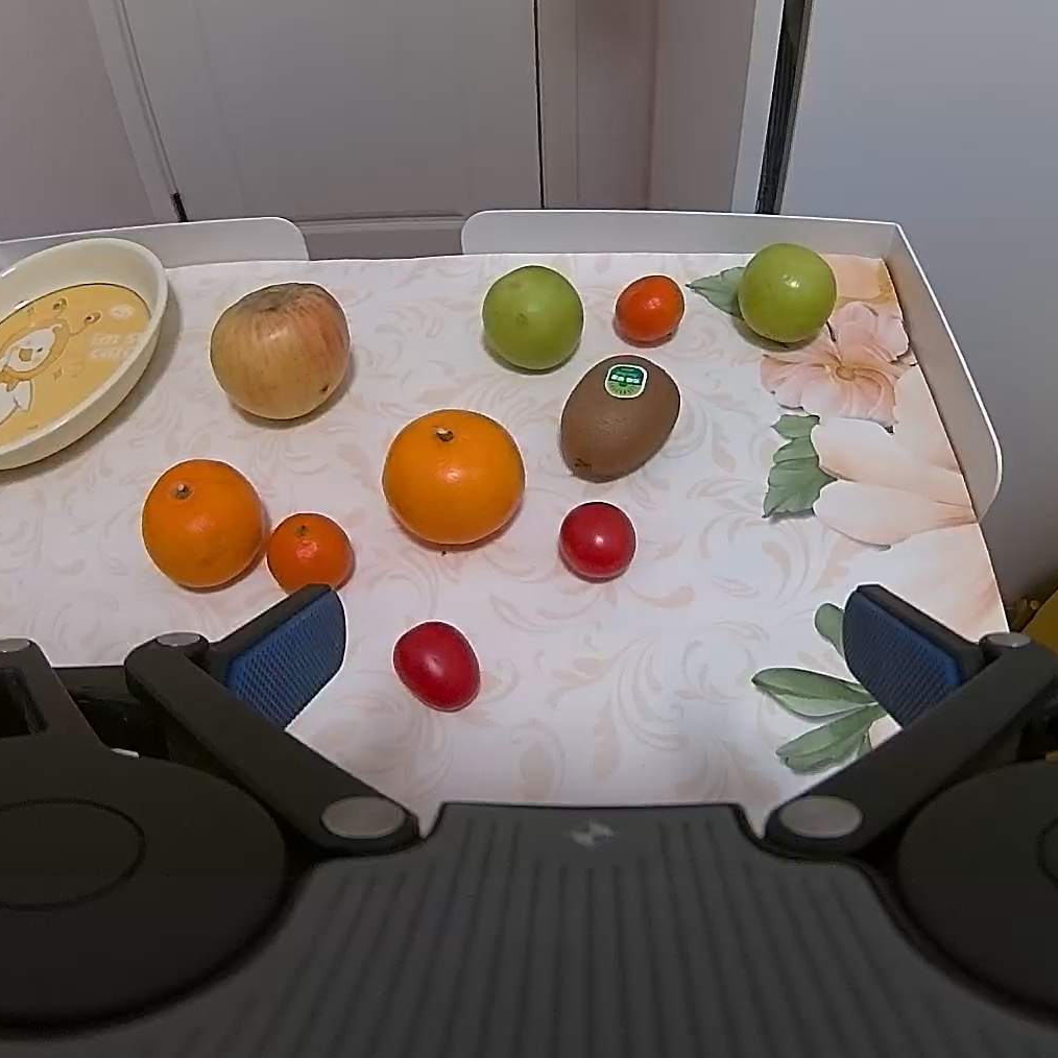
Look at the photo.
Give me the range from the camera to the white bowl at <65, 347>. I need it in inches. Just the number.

16.8

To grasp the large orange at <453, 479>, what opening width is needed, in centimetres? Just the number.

6.1

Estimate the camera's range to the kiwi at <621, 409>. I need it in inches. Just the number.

14.1

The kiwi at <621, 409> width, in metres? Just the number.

0.049

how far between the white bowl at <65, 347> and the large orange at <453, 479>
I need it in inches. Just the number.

12.4

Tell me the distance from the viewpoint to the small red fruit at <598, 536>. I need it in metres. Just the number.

0.323

